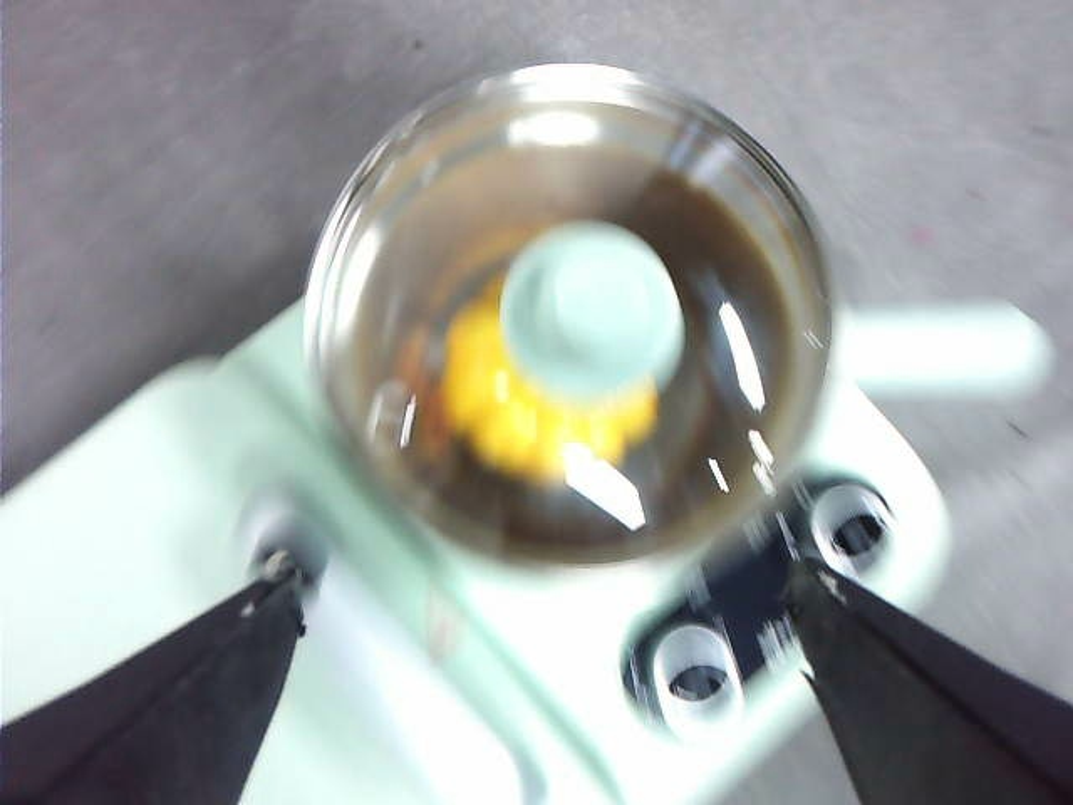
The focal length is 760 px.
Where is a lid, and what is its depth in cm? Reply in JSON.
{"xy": [567, 322], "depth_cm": 18.9}
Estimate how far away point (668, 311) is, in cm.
19.6
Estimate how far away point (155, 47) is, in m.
0.38
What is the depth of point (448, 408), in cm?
24.0
